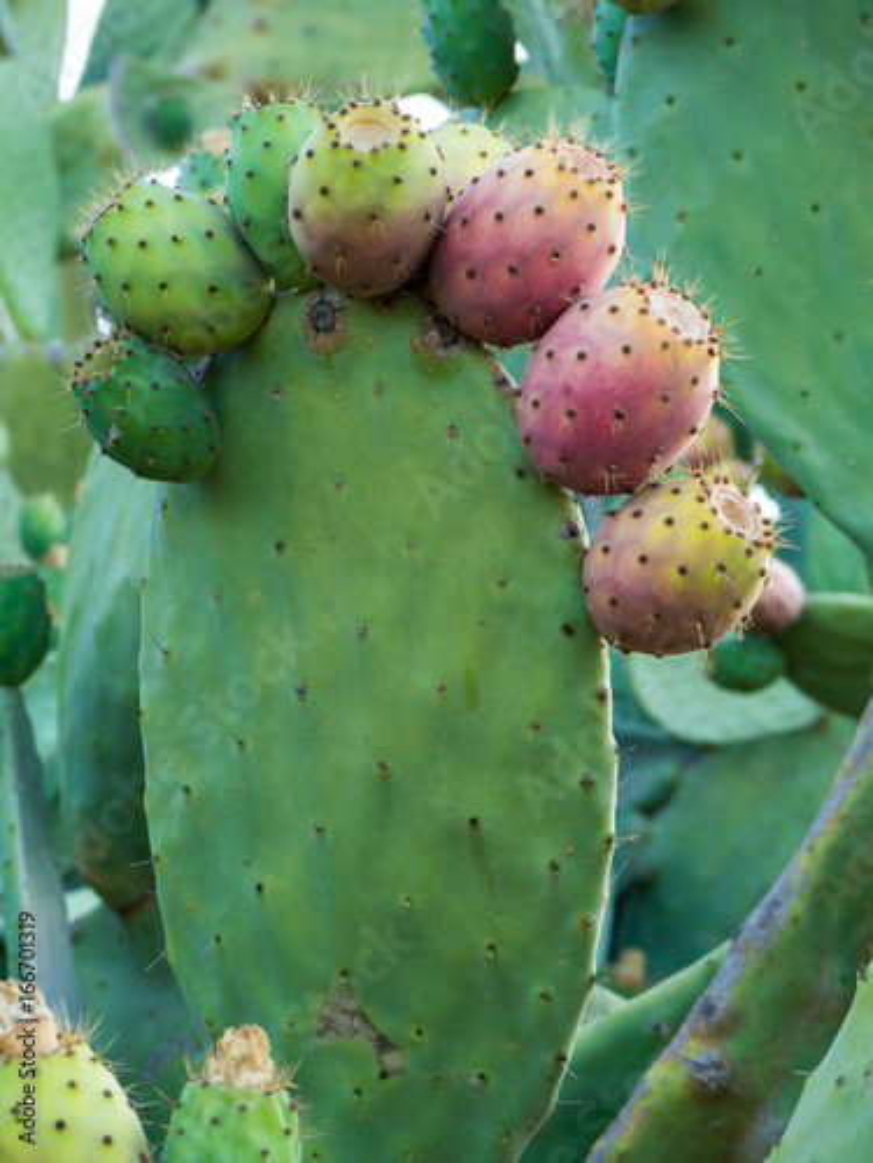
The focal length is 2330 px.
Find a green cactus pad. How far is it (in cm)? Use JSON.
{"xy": [105, 685], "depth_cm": 92.4}
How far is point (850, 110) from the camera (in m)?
0.902
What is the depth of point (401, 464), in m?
0.752
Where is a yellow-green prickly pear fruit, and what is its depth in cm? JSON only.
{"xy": [676, 566], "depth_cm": 70.1}
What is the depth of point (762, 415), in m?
0.887
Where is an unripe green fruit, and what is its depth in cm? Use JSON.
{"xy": [366, 198], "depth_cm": 72.1}
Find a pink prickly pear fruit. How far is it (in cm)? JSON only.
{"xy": [618, 389], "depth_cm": 70.5}
